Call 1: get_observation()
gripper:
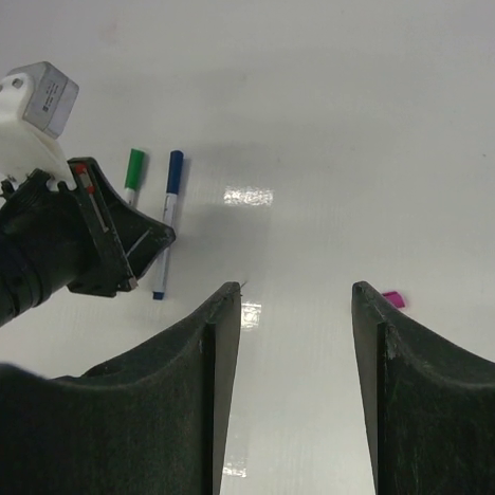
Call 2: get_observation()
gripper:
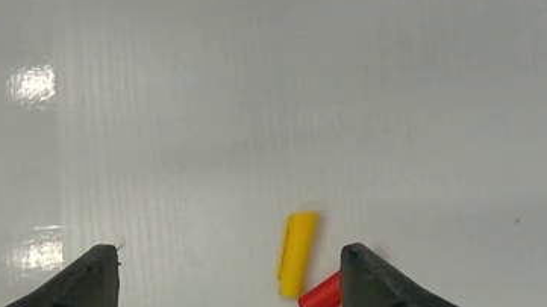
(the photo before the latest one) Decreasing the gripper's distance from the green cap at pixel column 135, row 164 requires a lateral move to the left.
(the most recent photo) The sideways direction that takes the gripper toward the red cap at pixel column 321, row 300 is right.
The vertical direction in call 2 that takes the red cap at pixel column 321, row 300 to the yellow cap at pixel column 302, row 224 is up.
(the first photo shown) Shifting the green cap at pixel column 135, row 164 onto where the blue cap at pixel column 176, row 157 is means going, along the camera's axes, 4.1 centimeters right, 0.6 centimeters up and 0.7 centimeters back.
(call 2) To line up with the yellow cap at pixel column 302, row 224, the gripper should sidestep right.
